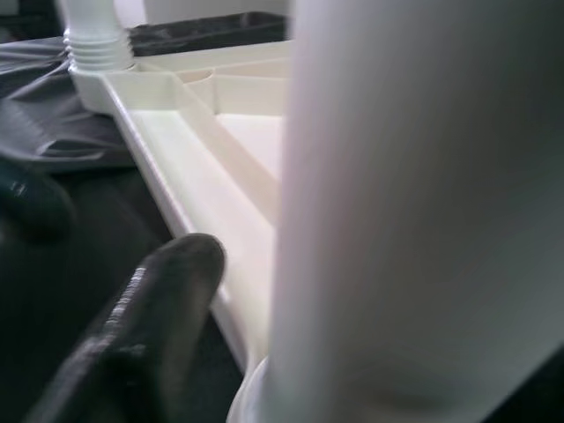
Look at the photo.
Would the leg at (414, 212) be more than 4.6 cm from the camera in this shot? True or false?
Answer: true
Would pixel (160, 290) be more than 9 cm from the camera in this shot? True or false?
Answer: false
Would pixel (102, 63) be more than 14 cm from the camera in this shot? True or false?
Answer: true
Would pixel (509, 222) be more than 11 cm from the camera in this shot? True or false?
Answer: false
